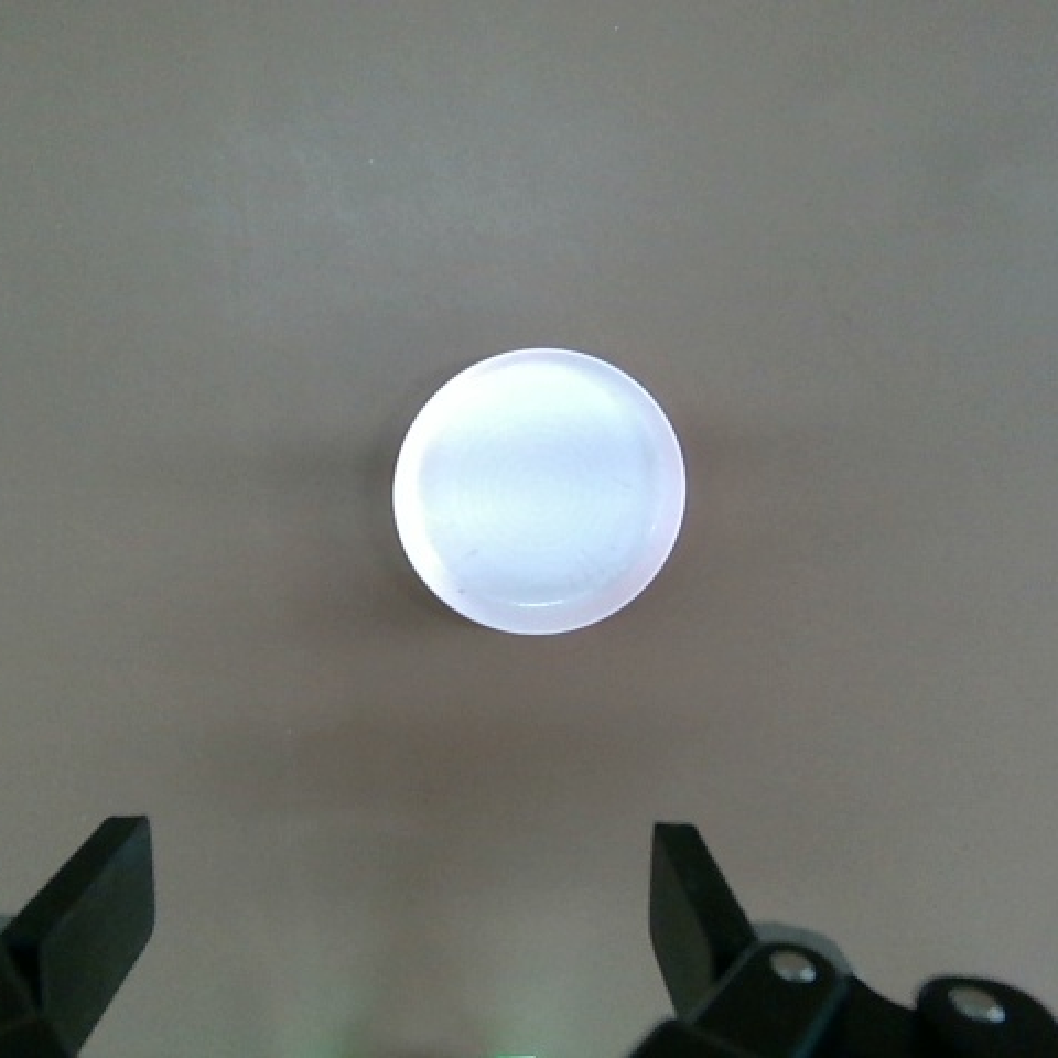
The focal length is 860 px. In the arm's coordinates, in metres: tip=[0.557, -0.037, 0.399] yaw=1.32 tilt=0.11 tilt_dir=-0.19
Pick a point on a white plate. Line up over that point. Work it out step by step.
White plate: pixel (538, 492)
Going straight down, the gripper lands at: (438, 487)
Error right in the picture ≈ 0.065 m
Error up in the picture ≈ -0.005 m
Picture right, in the arm's axes = (cos(yaw), sin(yaw)) = (cos(1.32), sin(1.32)) = (0.248, 0.969)
Picture up, in the arm's axes = (-sin(yaw), cos(yaw)) = (-0.969, 0.248)
Move = error right · picture right + error up · picture up = 0.065 · (0.248, 0.969) + (-0.005) · (-0.969, 0.248) = (0.021, 0.062) m
Target = tip + move = (0.557, -0.037) + (0.021, 0.062) = (0.578, 0.025) m
Length of the move = √(0.021² + 0.062²) = 0.065 m
Lined up to begin with (within 0.02 m)? 0.065 ≥ 0.02, so no
